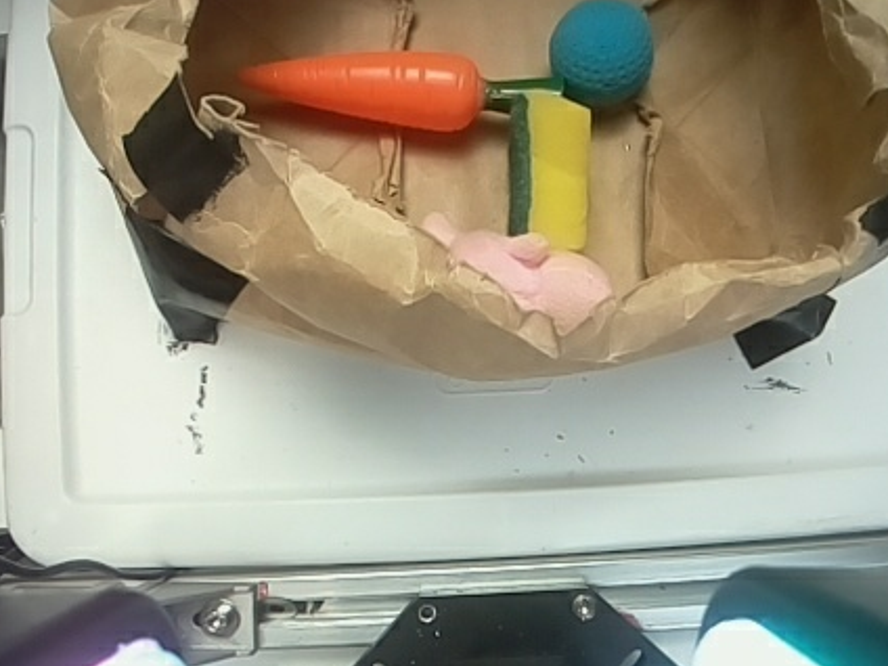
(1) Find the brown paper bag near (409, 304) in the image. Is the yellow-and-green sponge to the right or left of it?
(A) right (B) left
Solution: A
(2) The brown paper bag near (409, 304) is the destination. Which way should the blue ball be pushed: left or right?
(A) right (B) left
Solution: B
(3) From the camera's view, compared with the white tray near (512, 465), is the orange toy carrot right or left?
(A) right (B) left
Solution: B
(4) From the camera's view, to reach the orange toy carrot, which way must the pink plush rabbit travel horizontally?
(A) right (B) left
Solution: B
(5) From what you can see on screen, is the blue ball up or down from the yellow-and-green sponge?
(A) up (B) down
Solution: A
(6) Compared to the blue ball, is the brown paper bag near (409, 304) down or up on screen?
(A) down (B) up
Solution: A
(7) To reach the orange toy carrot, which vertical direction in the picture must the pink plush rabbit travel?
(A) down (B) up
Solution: B
